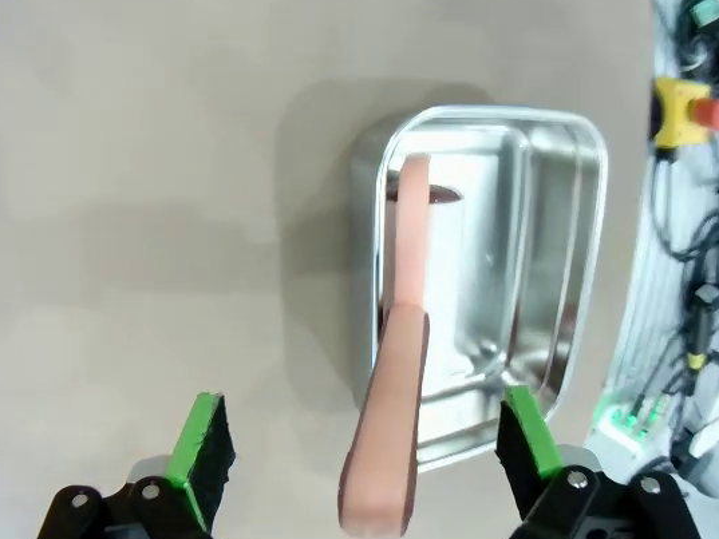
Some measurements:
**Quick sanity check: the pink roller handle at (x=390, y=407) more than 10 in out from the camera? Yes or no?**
no

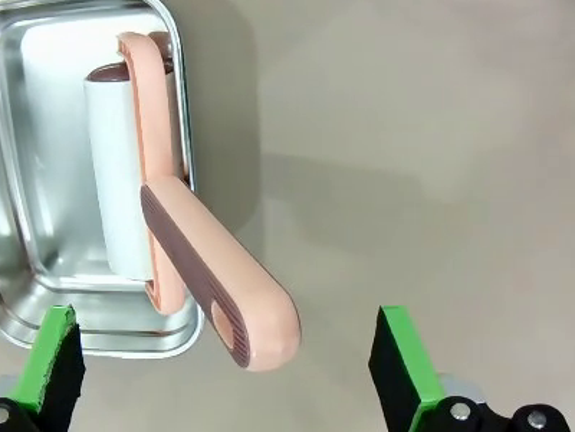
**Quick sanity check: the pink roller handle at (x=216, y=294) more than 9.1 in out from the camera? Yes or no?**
no

